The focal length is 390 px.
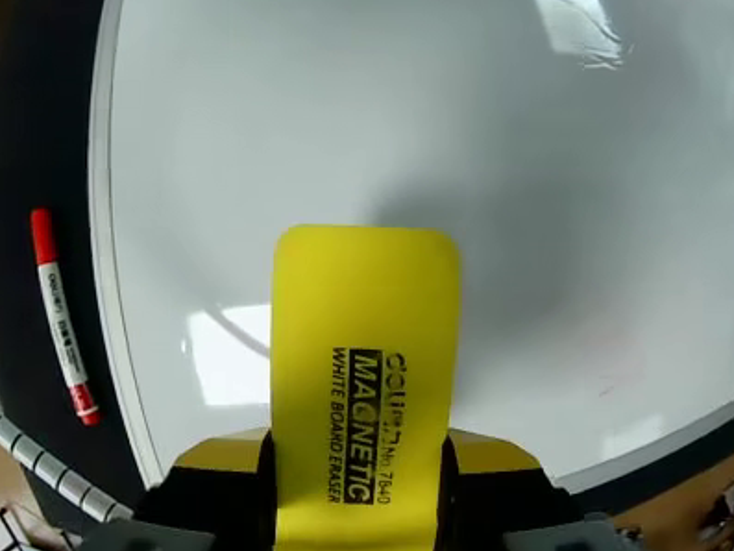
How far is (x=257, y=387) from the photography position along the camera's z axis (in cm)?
19.1

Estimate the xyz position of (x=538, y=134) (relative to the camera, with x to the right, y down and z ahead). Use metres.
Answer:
(0.091, -0.074, 0.183)

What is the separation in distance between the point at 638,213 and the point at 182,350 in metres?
0.267

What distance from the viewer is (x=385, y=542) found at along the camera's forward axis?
0.087 m

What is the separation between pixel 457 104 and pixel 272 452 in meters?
0.176

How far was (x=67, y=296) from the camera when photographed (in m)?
0.195

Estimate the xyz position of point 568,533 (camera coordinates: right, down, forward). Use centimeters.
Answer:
(3.6, 4.5, 5.1)

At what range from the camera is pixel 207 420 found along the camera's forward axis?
192mm

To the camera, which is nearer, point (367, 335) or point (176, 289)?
point (367, 335)

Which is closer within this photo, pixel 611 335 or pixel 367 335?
pixel 367 335

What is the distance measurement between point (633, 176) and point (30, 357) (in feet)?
1.359

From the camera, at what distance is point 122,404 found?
19.3 cm

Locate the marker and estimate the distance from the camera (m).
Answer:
[61,318], 0.187 m

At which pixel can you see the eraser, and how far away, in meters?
[365, 389], 0.090 meters

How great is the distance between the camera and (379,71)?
18.2 centimetres

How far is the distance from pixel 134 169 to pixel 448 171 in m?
0.171

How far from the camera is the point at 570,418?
0.628ft

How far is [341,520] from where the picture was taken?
87 mm
